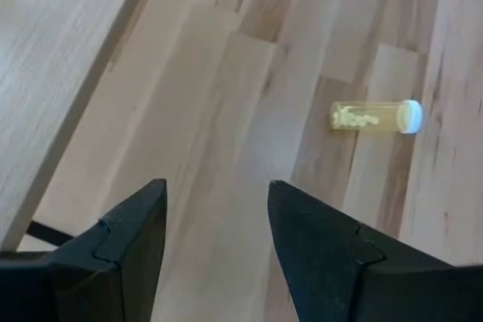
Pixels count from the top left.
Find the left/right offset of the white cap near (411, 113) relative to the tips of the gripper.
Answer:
Right: 161 millimeters
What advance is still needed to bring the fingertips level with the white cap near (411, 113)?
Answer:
158 millimeters
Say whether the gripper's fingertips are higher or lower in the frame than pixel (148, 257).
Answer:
Higher
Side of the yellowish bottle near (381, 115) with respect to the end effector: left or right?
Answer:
Right
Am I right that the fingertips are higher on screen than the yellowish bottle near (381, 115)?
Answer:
No
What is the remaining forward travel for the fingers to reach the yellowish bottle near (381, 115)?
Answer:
174 millimeters
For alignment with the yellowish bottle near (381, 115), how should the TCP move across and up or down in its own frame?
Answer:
Right: 147 millimeters, down: 23 millimeters
